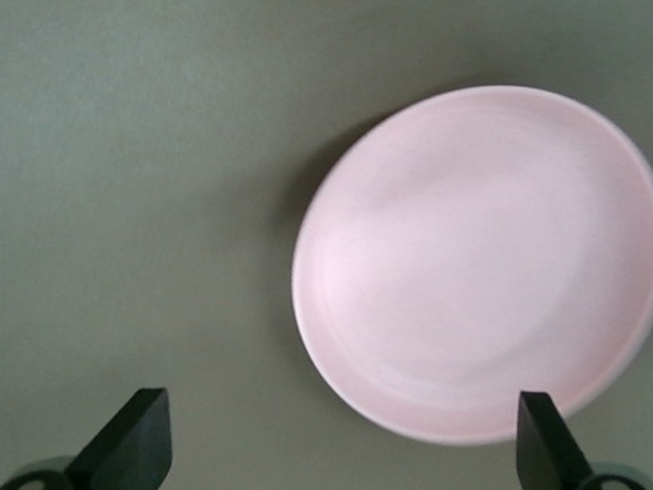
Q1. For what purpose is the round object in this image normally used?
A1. It is normally used for serving or holding food.

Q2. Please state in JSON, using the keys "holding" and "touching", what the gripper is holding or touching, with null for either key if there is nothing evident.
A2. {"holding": null, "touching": null}

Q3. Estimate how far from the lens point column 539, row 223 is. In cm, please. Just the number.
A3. 31.3

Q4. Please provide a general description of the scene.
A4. A round, pale pink plate rests on a plain grey-green surface, casting a soft shadow to its left. Two dark gripper fingers are visible along the bottom edge of the image, one on the left and one on the right. No other separate objects are apparent.

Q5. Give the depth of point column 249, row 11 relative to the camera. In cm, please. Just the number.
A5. 27.2

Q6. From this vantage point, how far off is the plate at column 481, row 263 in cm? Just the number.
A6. 31.8

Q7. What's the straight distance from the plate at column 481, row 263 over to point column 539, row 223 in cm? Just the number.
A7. 3.8

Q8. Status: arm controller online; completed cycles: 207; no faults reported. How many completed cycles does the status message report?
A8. 207 cycles

